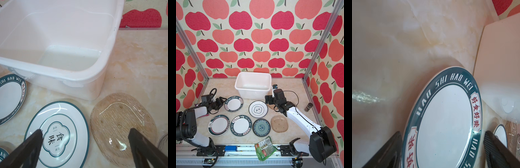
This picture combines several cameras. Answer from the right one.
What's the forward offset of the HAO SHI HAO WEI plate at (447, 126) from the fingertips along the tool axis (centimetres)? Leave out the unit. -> 6.5
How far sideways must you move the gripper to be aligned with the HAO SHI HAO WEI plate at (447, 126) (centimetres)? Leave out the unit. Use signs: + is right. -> 0.7
